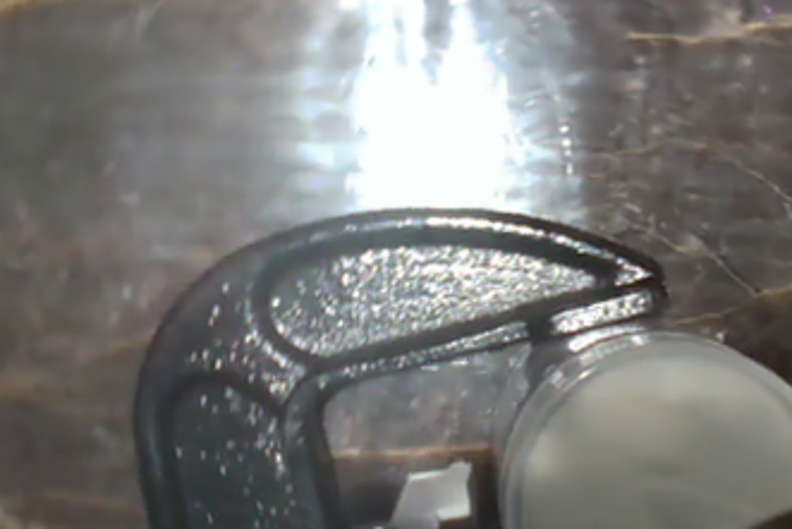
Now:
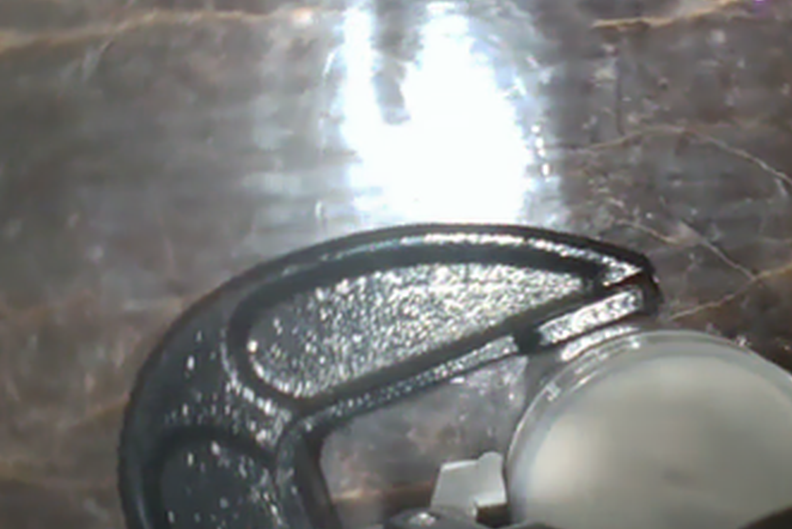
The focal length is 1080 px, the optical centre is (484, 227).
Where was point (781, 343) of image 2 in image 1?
[772, 359]
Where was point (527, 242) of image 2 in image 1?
[548, 236]
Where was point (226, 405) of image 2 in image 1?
[244, 355]
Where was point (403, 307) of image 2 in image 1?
[422, 283]
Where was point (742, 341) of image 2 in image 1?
[739, 352]
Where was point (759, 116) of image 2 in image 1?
[776, 141]
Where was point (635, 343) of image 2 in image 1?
[640, 341]
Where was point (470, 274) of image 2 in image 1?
[489, 259]
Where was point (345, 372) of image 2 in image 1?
[361, 337]
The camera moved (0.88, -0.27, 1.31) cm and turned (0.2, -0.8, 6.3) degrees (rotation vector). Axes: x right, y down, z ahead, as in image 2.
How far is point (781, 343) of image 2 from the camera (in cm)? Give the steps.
Match in image 1: (772, 359)
Lens distortion: small
Without the rotation = (772, 359) rotated by (-0.2, 0.8, -6.3) degrees = (801, 330)
Shift in x = 801 - 781 = 20 px
Pixels from centre = 801 - 484 = 317 px
Depth = (focal length × move right - pixels from centre × move ahead) / shift = (1080 × 0.88 - 317 × 1.31) / 20 = (950.4 - 415.27) / 20 = 535.13 / 20 = 26.8 cm
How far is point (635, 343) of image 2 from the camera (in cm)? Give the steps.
Match in image 1: (640, 341)
Lens distortion: small
Without the rotation = (640, 341) rotated by (-0.2, 0.8, -6.3) degrees = (667, 326)
Shift in x = 667 - 635 = 32 px
Pixels from centre = 667 - 484 = 183 px
Depth = (focal length × move right - pixels from centre × move ahead) / shift = (1080 × 0.88 - 183 × 1.31) / 32 = (950.4 - 239.73) / 32 = 710.67 / 32 = 22.2 cm
